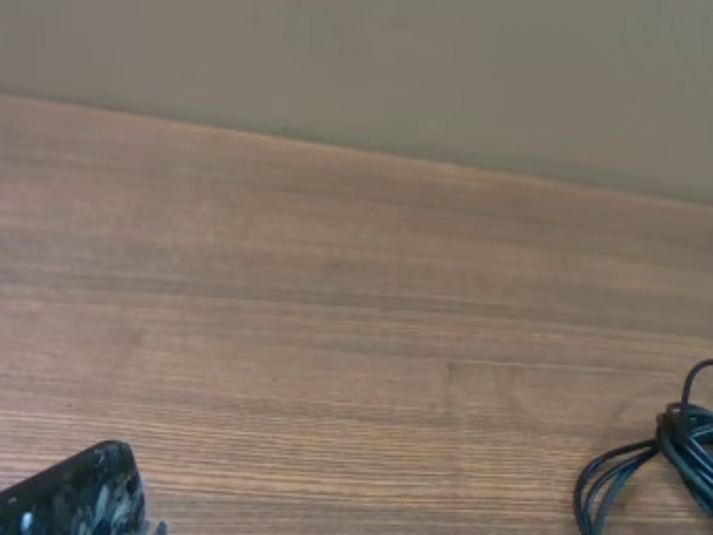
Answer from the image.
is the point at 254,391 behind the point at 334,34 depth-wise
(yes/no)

no

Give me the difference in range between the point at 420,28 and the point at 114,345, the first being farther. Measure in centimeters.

19.3 centimeters

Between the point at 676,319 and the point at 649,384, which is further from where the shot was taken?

the point at 676,319

